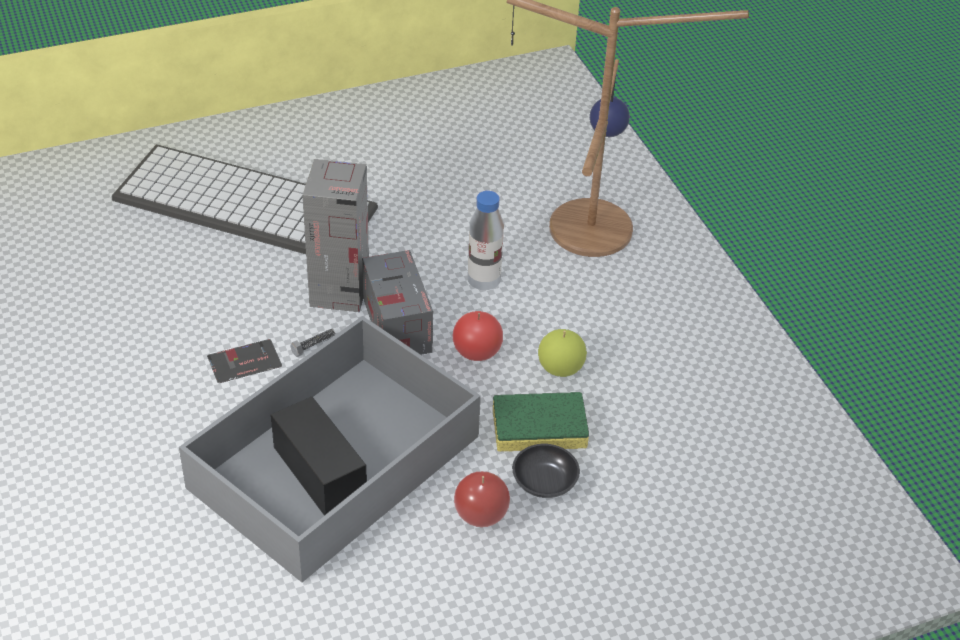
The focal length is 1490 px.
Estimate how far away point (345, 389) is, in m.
1.891
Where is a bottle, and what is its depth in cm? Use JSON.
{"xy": [485, 242], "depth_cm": 197.5}
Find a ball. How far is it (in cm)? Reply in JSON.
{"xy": [614, 117], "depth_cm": 206.7}
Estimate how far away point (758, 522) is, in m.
1.764
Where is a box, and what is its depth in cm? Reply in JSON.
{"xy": [317, 453], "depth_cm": 173.3}
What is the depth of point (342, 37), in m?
2.291
